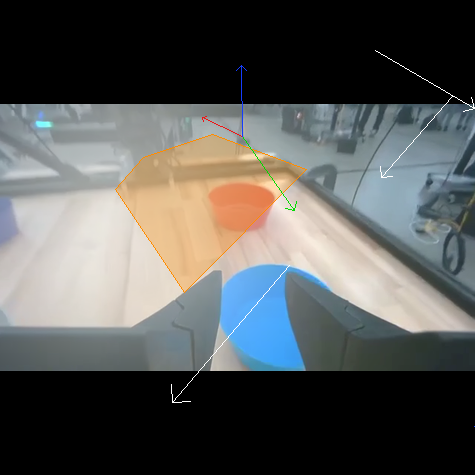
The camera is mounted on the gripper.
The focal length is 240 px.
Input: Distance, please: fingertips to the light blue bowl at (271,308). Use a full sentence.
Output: The separation between the fingertips and the light blue bowl at (271,308) measures 0.19 m.
